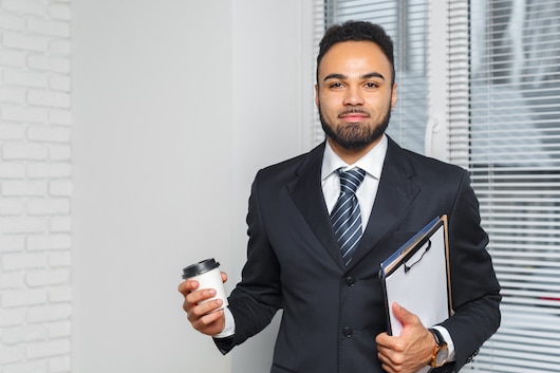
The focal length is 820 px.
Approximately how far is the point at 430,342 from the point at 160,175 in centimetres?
148

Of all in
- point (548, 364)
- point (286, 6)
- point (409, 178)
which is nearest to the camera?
point (409, 178)

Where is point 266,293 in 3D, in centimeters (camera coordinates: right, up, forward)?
(-4, -29, 223)

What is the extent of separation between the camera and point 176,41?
2.98m

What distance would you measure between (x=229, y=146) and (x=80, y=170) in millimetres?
820

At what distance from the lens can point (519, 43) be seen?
8.60 ft

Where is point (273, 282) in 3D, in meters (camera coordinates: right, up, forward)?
(-0.02, -0.26, 2.24)

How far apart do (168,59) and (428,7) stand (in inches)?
37.2

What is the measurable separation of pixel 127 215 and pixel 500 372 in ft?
4.81

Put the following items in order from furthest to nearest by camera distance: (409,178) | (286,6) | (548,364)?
(286,6)
(548,364)
(409,178)

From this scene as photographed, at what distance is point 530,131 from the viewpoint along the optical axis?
2591mm

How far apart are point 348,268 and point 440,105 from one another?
98 cm

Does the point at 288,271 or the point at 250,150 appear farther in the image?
the point at 250,150

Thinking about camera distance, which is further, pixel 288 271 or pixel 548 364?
pixel 548 364

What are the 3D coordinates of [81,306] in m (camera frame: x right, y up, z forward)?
(-0.79, -0.48, 3.31)

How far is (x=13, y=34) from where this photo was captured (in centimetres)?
315

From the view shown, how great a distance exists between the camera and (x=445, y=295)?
6.47 feet

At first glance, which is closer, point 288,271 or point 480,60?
point 288,271

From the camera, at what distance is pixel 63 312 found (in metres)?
3.32

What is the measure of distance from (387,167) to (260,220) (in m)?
0.38

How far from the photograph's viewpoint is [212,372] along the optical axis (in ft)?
9.35

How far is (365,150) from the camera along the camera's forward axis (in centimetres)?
209

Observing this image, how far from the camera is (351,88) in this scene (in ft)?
6.63
